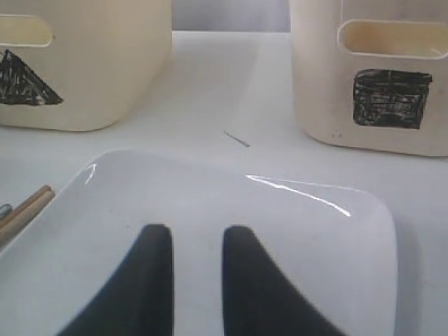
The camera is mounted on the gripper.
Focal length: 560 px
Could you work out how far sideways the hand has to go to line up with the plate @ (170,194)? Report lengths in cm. Left: 1.6 cm
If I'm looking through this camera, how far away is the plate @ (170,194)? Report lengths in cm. 45.3 cm
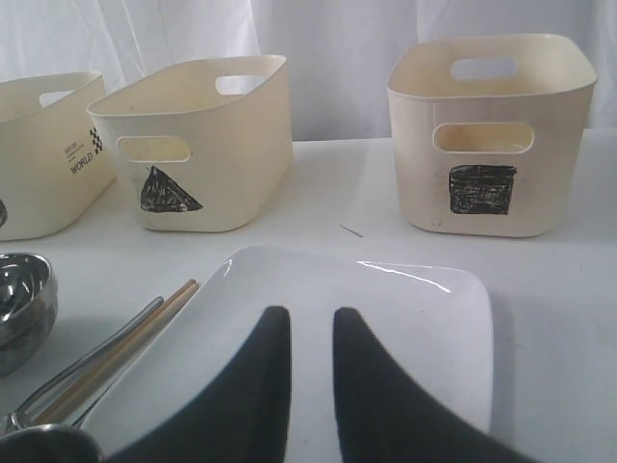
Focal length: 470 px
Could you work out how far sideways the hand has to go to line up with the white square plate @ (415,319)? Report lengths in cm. Right: 9.0 cm
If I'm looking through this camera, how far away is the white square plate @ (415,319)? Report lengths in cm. 39.5 cm
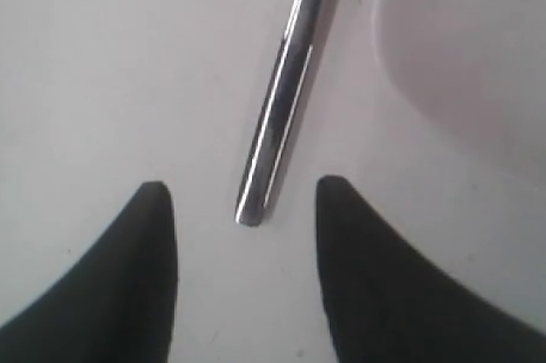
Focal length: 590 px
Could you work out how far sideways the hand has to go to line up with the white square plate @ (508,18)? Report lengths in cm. Right: 7.7 cm
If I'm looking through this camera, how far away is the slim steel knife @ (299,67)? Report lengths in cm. 18.2 cm
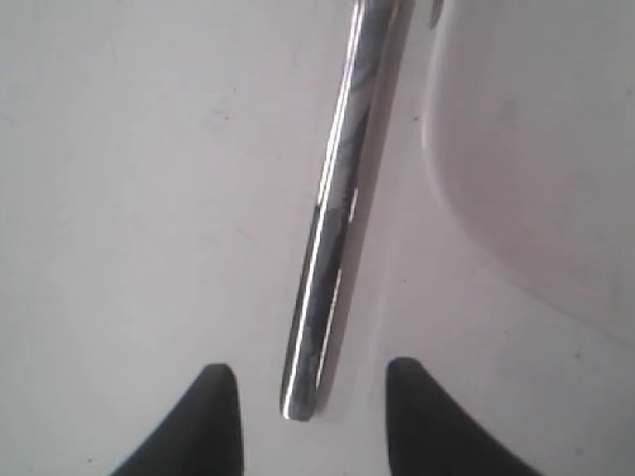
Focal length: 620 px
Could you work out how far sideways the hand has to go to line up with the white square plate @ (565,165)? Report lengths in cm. Right: 5.9 cm
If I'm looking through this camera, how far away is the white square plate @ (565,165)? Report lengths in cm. 14.2 cm
